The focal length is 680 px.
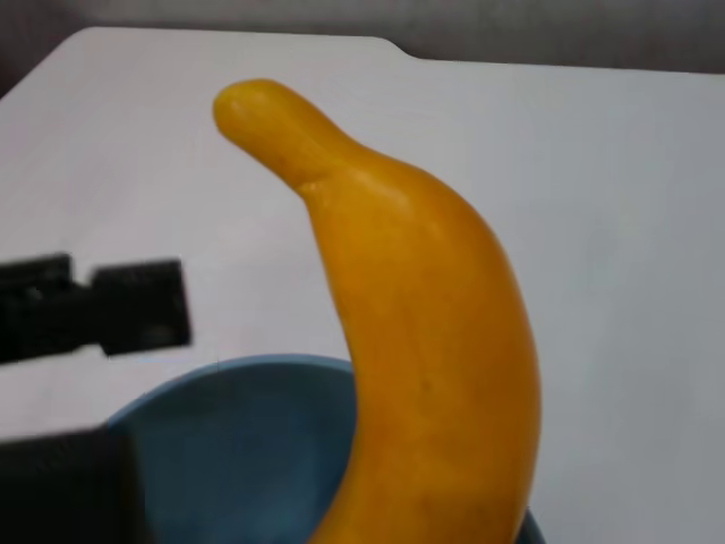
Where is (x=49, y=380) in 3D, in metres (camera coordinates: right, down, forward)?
(-0.183, 0.061, 0.394)

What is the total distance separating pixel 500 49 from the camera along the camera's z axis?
52.2cm

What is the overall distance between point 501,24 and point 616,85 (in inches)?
4.18

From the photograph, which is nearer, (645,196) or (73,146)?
(645,196)

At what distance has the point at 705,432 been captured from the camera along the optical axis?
0.300 meters

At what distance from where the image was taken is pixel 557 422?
1.053ft

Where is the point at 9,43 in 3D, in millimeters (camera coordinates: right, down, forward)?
(-383, -244, 735)

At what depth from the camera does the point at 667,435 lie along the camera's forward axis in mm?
304

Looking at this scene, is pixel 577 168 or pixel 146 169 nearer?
pixel 577 168

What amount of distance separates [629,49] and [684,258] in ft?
0.648

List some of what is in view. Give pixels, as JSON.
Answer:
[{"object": "banana", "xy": [419, 341]}, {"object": "bowl", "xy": [238, 443]}]

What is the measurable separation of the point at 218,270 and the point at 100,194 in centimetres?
14.5

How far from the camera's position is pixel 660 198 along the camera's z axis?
38.0 cm

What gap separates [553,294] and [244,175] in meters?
0.226

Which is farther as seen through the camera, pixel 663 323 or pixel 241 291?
pixel 241 291

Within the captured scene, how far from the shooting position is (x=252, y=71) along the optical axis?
54.7 centimetres

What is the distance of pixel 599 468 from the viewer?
11.93 inches

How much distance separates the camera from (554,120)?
1.446 ft
